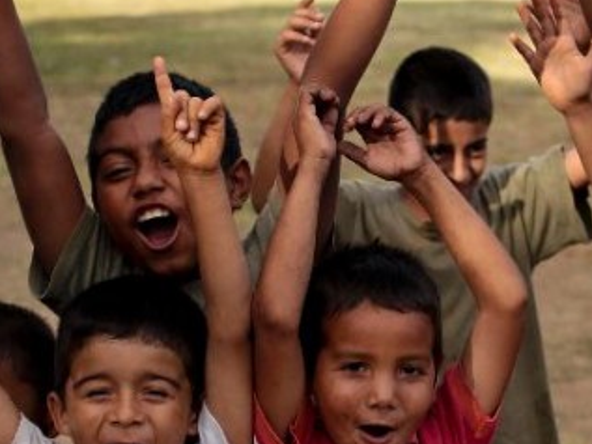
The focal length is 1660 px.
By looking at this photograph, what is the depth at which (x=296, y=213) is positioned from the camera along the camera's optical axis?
7.78ft

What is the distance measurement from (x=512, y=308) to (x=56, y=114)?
39.3 ft

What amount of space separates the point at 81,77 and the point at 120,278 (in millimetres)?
14522

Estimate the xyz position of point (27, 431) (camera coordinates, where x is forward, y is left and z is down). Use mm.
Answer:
(2401, 383, 300)

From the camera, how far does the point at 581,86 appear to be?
8.83 feet

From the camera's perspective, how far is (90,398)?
2.37m

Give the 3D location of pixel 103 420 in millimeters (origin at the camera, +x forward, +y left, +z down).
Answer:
(2345, 268, 278)

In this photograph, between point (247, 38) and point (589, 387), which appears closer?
point (589, 387)

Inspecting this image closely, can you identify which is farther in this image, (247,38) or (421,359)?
(247,38)

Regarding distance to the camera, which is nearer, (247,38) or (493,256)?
(493,256)

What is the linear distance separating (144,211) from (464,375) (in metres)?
0.56

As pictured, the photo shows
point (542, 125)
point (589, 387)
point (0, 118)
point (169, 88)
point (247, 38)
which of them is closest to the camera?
point (169, 88)

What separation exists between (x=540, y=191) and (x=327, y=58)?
2.99 feet

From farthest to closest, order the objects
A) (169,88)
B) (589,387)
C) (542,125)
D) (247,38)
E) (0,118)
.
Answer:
1. (247,38)
2. (542,125)
3. (589,387)
4. (0,118)
5. (169,88)

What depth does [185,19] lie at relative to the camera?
82.1 ft

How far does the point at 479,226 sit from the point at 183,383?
51 centimetres

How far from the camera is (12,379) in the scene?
2659mm

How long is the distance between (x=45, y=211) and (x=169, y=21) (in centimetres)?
2216

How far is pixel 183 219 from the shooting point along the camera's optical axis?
261cm

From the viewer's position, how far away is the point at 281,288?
2319 millimetres

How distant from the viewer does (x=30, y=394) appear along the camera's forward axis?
2.68 meters

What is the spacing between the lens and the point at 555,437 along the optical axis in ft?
11.8

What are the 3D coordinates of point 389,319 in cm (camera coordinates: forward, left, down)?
(241, -14, 14)
